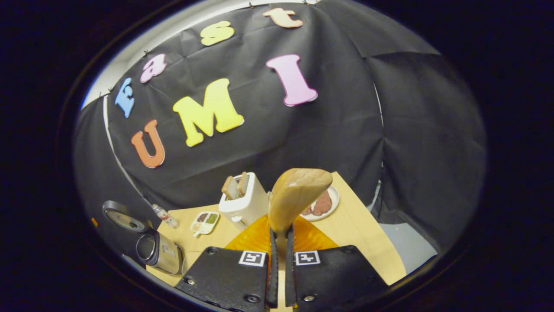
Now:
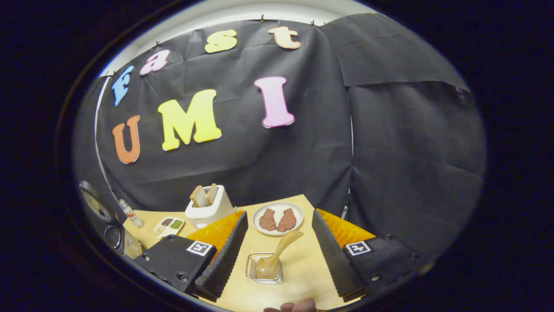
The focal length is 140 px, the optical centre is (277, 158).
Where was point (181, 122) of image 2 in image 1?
[200, 116]
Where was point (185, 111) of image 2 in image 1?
[201, 104]
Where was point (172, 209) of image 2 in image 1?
[206, 203]
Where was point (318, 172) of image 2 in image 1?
[350, 147]
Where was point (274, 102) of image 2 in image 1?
[292, 80]
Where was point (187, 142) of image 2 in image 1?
[210, 134]
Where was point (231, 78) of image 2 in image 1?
[241, 64]
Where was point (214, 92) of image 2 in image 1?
[226, 80]
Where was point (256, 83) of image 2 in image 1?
[268, 64]
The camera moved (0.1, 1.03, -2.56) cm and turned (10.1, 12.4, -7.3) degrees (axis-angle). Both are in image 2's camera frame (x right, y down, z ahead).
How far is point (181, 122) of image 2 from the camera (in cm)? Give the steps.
In image 1: (200, 116)
Lens distortion: too large to triangulate
Depth by eye ≈ 61.1 cm
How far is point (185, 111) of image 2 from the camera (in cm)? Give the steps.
In image 1: (201, 104)
Lens distortion: too large to triangulate
Depth by eye ≈ 60.4 cm
